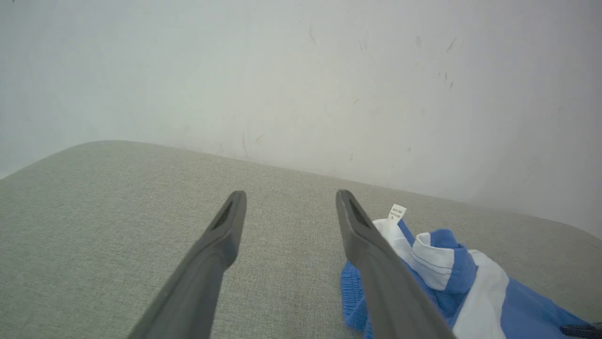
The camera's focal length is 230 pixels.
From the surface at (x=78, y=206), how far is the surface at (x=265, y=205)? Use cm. 21.8
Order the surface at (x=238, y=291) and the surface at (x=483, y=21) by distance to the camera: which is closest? surface at (x=238, y=291)
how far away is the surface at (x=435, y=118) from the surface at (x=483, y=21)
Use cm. 19.3
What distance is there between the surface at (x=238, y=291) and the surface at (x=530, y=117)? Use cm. 65.7
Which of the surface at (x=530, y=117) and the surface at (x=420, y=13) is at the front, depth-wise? surface at (x=420, y=13)
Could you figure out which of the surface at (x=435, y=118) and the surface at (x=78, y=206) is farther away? surface at (x=435, y=118)
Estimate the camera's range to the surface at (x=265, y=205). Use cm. 31.1
